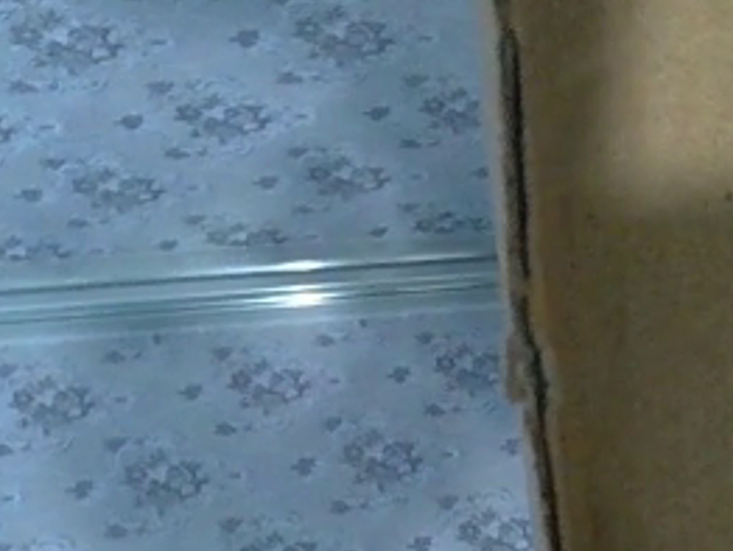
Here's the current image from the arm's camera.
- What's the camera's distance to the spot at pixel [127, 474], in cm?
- approximately 67.9 cm
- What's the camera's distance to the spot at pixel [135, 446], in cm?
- approximately 68.9 cm
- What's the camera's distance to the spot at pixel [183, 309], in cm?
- approximately 73.0 cm
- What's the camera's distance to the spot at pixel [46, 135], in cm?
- approximately 62.4 cm
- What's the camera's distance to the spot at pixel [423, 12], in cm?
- approximately 56.2 cm
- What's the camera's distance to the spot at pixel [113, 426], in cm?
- approximately 69.6 cm
